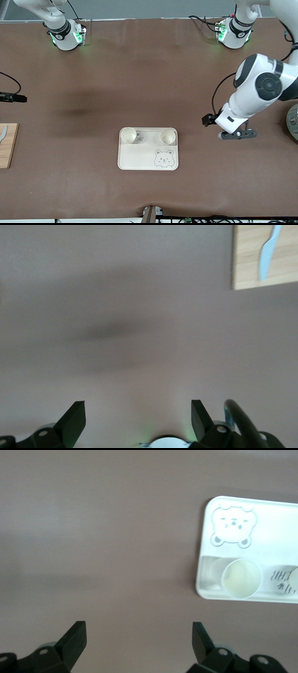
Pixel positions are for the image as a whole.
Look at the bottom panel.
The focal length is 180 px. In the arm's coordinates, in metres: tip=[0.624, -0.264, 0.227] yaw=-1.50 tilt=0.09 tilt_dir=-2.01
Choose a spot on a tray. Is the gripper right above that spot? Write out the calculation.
Tray: at (275, 529)
Where the gripper would land: (137, 578)
Gap right in the image ≈ 0.306 m
Gap up in the image ≈ 0.101 m
Image right, in the arm's axes = (cos(yaw), sin(yaw)) = (cos(-1.50), sin(-1.50)) = (0.071, -0.997)
Image up, in the arm's axes = (-sin(yaw), cos(yaw)) = (0.997, 0.071)
Move = gap right × image right + gap up × image up = 0.306 × (0.071, -0.997) + 0.101 × (0.997, 0.071) = (0.122, -0.298) m
New position = tip + move = (0.624, -0.264) + (0.122, -0.298) = (0.746, -0.562) m
Distance to move = √(0.122² + (-0.298)²) = 0.322 m
Lined up (within 0.02 m)? 0.322 ≥ 0.02, so no
